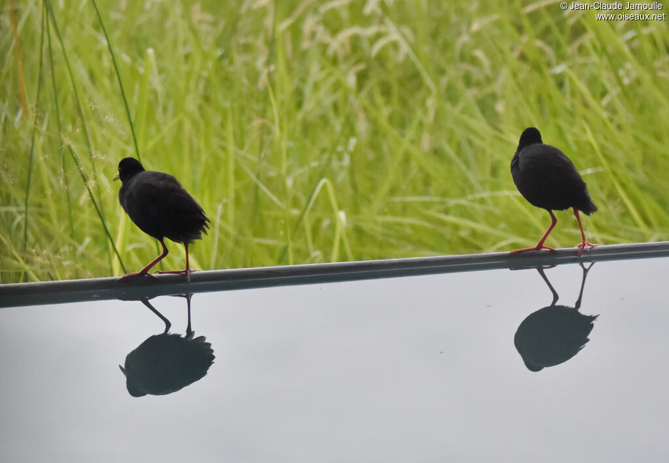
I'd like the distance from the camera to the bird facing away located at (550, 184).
about 4.4 feet
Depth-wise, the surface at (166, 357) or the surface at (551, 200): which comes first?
the surface at (166, 357)
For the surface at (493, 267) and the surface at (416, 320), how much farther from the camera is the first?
about 0.5 feet
